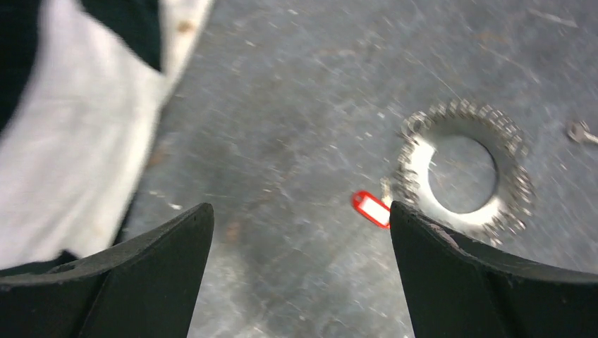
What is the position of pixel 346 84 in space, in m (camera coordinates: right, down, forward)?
(0.045, -0.090, 0.322)

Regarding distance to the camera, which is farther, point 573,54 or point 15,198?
point 573,54

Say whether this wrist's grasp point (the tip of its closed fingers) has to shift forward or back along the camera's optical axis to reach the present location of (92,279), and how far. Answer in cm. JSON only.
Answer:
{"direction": "back", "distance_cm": 8.4}

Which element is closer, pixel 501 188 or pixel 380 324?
pixel 380 324

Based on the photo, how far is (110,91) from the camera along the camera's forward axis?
0.21m

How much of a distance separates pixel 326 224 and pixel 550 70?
33.4cm

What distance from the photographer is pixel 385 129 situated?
32.2 cm

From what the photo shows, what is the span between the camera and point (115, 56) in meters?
0.21

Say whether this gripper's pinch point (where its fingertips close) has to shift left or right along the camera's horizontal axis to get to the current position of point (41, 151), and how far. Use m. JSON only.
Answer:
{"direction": "left", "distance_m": 0.146}

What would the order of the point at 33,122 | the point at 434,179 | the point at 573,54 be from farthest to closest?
1. the point at 573,54
2. the point at 434,179
3. the point at 33,122

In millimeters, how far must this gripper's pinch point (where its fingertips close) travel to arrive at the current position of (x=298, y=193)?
150

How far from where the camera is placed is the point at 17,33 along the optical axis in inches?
5.82

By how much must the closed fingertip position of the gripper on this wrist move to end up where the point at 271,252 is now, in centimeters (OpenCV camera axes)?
(-2.9, 6.0, 13.9)

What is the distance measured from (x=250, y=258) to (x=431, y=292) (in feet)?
0.69

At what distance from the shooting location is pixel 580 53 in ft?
1.24

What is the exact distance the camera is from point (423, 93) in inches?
13.19

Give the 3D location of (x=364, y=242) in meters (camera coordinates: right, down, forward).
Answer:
(0.060, 0.072, 0.303)

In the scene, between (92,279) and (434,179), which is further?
(434,179)

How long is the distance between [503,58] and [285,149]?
0.28 meters

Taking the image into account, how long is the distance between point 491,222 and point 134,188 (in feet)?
1.17

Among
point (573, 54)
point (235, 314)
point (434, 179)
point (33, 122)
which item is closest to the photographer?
point (33, 122)

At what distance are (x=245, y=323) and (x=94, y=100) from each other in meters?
0.22

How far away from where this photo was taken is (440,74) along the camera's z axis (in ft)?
1.12

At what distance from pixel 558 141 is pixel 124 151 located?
45.6 cm

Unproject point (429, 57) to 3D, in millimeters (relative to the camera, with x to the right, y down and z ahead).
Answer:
(141, -127, 342)

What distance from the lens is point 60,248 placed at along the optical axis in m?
0.21

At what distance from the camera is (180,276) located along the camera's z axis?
110 millimetres
